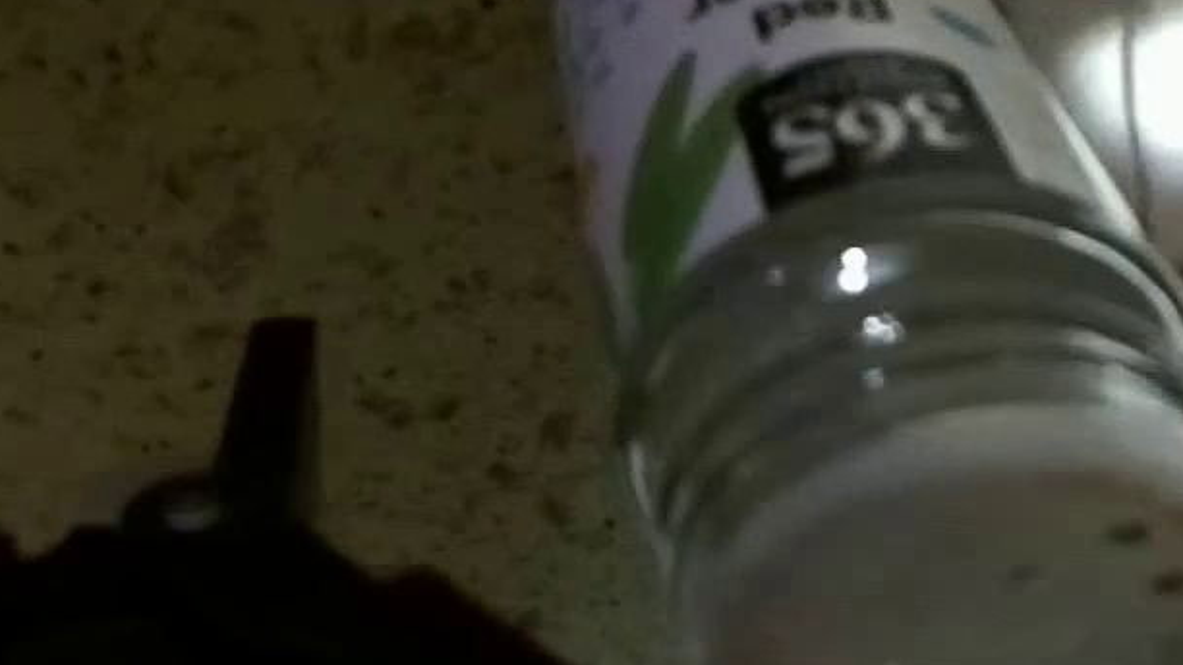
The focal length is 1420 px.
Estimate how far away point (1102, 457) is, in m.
0.10
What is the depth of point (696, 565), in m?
0.11
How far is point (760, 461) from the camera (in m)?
0.11
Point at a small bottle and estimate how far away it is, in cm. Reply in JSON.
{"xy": [955, 524], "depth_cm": 10.2}
